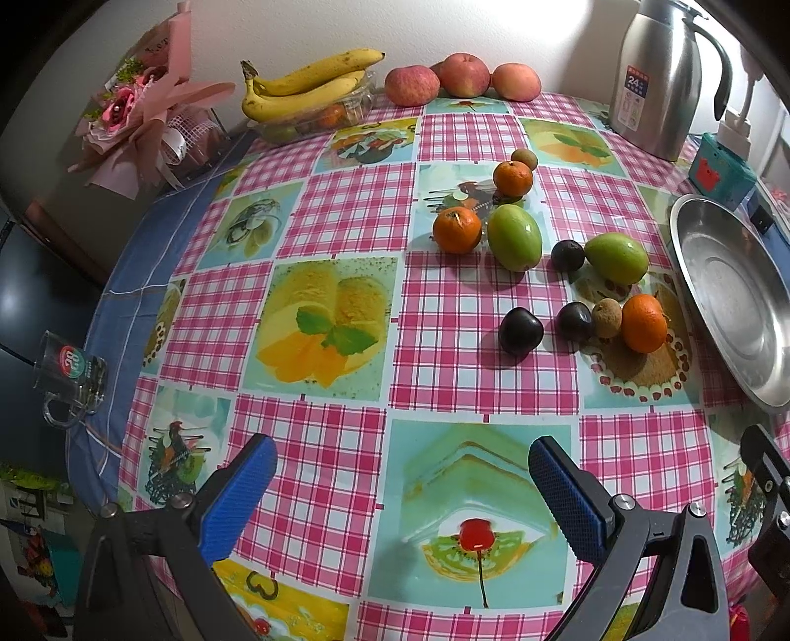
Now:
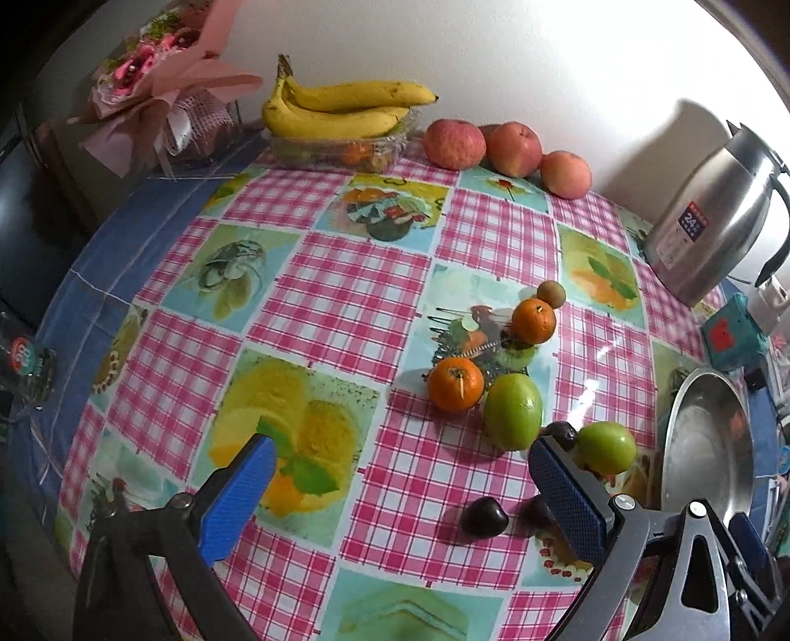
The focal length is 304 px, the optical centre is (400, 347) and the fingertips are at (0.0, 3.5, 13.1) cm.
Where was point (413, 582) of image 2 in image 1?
[470, 418]
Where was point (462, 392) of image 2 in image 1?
[461, 225]
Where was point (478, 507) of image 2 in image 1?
[510, 319]
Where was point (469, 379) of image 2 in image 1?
[464, 216]
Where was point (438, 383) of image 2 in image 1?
[440, 228]
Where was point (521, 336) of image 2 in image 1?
[507, 193]
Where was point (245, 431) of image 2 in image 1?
[286, 326]
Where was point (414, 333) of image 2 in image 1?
[415, 212]
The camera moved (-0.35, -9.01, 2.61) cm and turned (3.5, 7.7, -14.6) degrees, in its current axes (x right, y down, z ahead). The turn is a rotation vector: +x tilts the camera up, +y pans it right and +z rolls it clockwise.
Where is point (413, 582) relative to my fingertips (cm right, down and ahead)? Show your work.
Same point in image 1: (470, 418)
Lens distortion: too large to triangulate
Estimated depth ≈ 15.2 cm
Right of the camera ≈ 0.8 cm
Down from the camera ≈ 15.1 cm
From the fingertips = (right, down, depth) - fingertips = (0.8, 15.1, 15.2) - (0.0, 3.5, 13.1) = (0.8, 11.6, 2.1) cm
Would the fingertips close on that exact spot? no
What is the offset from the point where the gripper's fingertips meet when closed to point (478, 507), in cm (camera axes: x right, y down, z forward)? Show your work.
Same point in image 1: (510, 319)
Lens distortion: too large to triangulate
Estimated depth ≈ 16.0 cm
Right of the camera ≈ 4.7 cm
Down from the camera ≈ 9.6 cm
From the fingertips = (right, down, depth) - fingertips = (4.7, 9.6, 16.0) - (0.0, 3.5, 13.1) = (4.7, 6.1, 2.9) cm
Would the fingertips close on that exact spot? no
